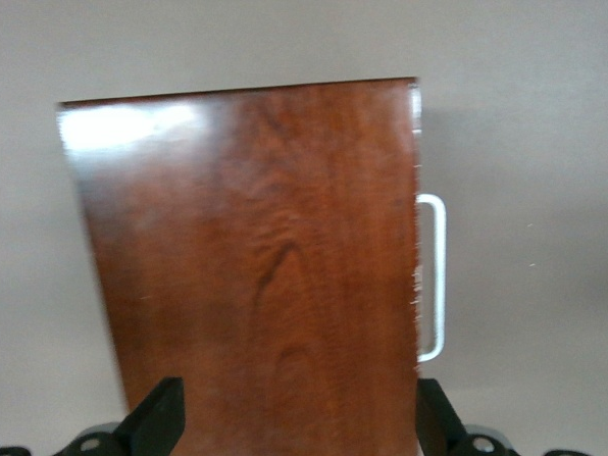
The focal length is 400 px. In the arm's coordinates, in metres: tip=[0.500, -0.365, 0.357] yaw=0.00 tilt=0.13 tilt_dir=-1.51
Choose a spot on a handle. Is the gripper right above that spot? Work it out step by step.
Handle: pixel (428, 352)
Spot straight below the gripper: (309, 285)
Error right in the image ≈ 0.160 m
Error up in the image ≈ -0.176 m
Image right, in the arm's axes = (cos(yaw), sin(yaw)) = (cos(0.00), sin(0.00)) = (1.000, 0.000)
Image up, in the arm's axes = (-sin(yaw), cos(yaw)) = (0.000, 1.000)
Move = error right × image right + error up × image up = 0.160 × (1.000, 0.000) + (-0.176) × (0.000, 1.000) = (0.160, -0.176) m
Target = tip + move = (0.500, -0.365) + (0.160, -0.176) = (0.660, -0.541) m
Length of the move = √(0.160² + (-0.176)²) = 0.238 m
Lined up (within 0.02 m)? 0.238 ≥ 0.02, so no
